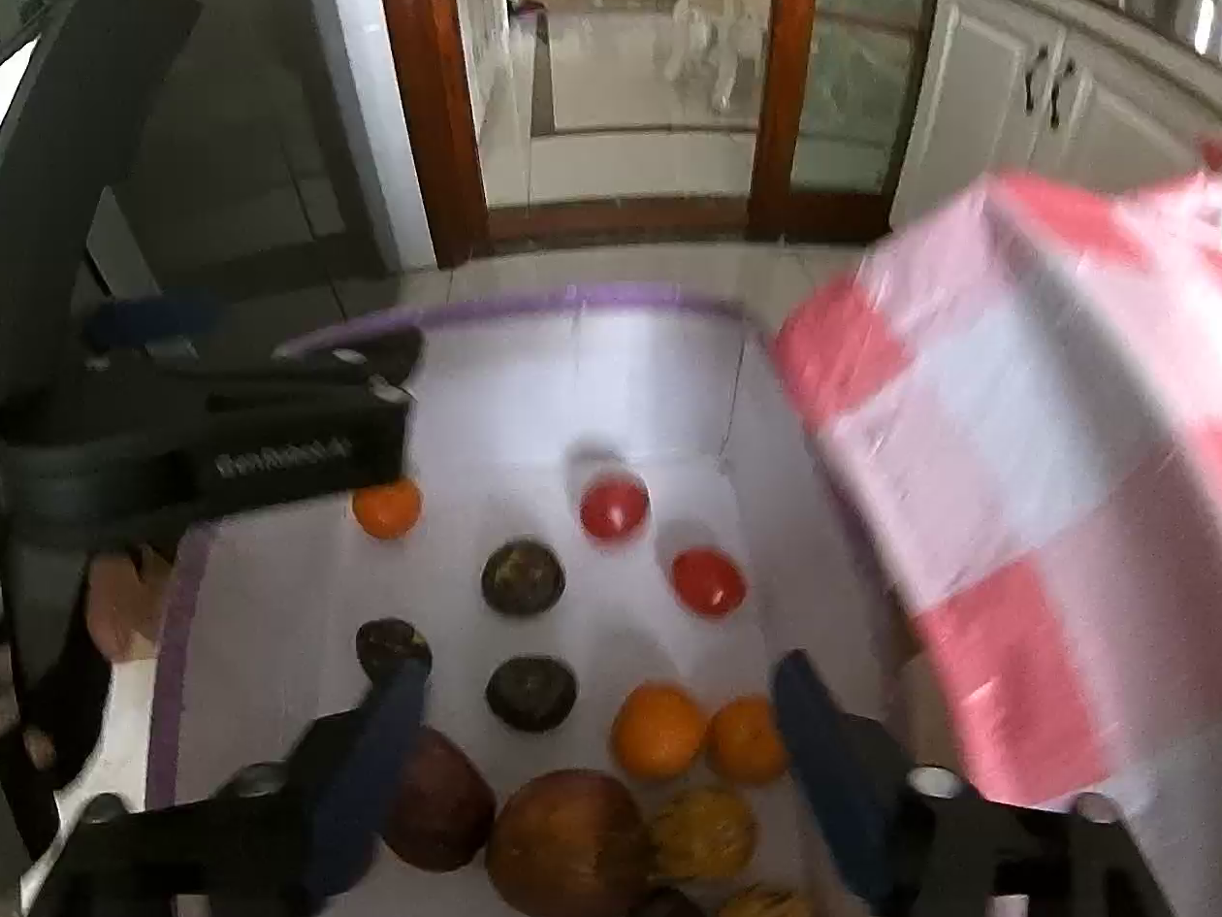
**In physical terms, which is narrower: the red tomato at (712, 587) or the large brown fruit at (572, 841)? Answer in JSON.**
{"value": "red tomato"}

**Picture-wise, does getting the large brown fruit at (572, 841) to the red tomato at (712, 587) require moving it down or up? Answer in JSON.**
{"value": "up"}

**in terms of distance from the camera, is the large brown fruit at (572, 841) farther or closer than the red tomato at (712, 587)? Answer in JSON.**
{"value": "closer"}

